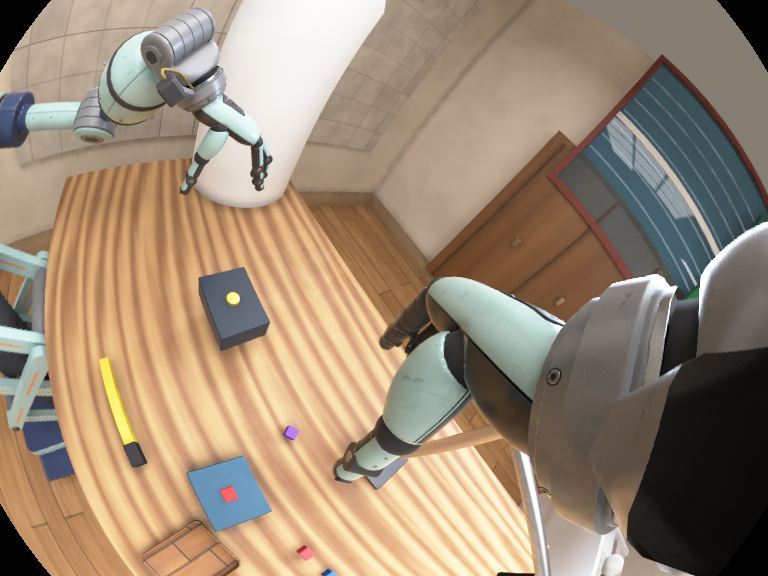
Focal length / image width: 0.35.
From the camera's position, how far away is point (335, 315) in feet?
1.988

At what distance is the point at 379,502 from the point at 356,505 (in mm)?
49

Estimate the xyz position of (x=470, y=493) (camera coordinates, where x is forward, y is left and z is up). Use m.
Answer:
(0.487, -0.211, -0.501)

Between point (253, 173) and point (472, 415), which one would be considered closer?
point (253, 173)

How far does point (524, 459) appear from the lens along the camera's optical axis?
0.200 metres

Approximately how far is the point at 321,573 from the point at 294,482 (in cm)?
18.4

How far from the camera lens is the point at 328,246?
729 millimetres

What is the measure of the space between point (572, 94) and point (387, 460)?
218.1cm

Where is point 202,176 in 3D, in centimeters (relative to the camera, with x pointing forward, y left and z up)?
(53.5, 47.2, 29.0)

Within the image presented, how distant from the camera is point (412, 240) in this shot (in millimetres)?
2344

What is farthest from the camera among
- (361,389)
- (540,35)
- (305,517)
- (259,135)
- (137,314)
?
(540,35)

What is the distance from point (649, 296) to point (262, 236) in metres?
0.697

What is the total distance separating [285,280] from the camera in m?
0.583

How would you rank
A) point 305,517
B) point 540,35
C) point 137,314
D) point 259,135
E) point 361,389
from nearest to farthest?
point 259,135 < point 305,517 < point 137,314 < point 361,389 < point 540,35

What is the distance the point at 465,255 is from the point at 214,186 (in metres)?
1.729

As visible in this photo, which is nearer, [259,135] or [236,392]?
[259,135]

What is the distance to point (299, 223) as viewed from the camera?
2.356ft

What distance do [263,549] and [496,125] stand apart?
234.2 centimetres

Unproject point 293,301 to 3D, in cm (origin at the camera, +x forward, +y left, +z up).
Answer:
(56.3, 20.0, -3.0)

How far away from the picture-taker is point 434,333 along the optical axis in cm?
16.0

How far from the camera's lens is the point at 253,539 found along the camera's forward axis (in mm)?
243

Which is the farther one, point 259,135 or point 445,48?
point 445,48

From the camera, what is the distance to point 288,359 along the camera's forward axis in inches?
18.89
